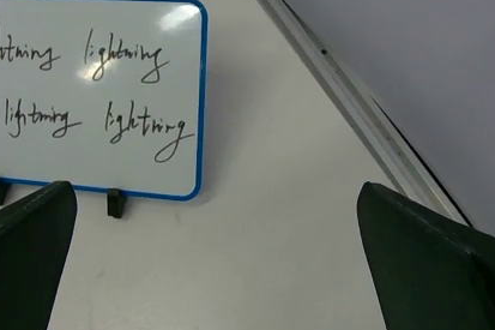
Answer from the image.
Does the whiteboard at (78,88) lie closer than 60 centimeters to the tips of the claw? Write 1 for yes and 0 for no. 1
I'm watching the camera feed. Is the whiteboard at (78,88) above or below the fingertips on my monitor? above
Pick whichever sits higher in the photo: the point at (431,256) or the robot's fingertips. the robot's fingertips
